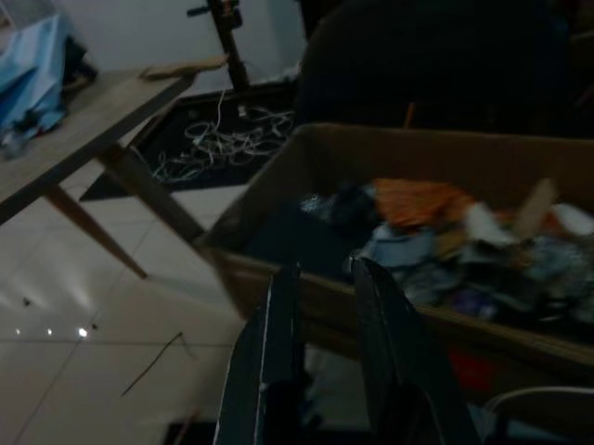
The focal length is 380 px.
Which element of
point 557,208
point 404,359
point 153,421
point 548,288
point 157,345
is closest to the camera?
point 404,359

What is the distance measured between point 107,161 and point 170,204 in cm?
13.0

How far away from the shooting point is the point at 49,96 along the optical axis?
53.3 cm

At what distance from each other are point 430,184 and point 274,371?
504mm

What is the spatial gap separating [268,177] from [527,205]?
1.175 feet

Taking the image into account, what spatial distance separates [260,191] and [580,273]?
40.8 centimetres

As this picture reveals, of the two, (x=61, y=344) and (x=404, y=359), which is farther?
(x=61, y=344)

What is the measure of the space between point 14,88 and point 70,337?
2.841 ft

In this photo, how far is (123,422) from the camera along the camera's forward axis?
900mm

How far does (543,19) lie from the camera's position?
0.513 metres

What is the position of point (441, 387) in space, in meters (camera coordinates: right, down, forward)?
(0.026, 0.029, 0.067)

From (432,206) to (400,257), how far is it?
0.278ft

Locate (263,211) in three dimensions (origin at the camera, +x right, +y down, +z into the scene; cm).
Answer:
(-5.1, -1.6, 56.7)

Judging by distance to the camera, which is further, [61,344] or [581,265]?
[61,344]

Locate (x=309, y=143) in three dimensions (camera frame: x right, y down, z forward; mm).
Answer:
(21, -137, 650)

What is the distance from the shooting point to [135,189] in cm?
61.8

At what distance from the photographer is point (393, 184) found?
1.803ft

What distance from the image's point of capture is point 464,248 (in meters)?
0.436

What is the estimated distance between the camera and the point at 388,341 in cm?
7.4

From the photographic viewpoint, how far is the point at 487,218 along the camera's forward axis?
1.473 ft

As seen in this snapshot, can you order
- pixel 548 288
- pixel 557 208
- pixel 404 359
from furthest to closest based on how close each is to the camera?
1. pixel 557 208
2. pixel 548 288
3. pixel 404 359

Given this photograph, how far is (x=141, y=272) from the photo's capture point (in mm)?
1251
